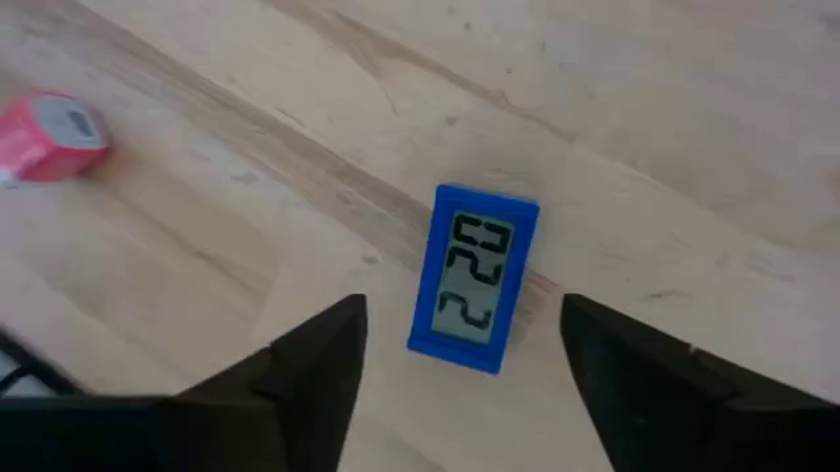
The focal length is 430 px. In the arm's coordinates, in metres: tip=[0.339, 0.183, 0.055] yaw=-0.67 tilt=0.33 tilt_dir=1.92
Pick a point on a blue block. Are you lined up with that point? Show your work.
Blue block: at (474, 277)
Spot straight below the gripper: (486, 273)
Offset right in the image ~ -0.004 m
Offset up in the image ~ -0.002 m
Image right, in the arm's axes = (cos(yaw), sin(yaw)) = (cos(-0.67), sin(-0.67)) = (0.784, -0.621)
Image up, in the arm's axes = (-sin(yaw), cos(yaw)) = (0.621, 0.784)
Move = offset right * image right + offset up * image up = -0.004 * (0.784, -0.621) + (-0.002) * (0.621, 0.784) = (-0.004, 0.001) m
Goal = tip + move = (0.339, 0.183) + (-0.004, 0.001) = (0.335, 0.184) m
Length of the move = sqrt((-0.004)**2 + 0.001**2) = 0.004 m
Lined up (within 0.02 m)? 0.004 < 0.02, so yes
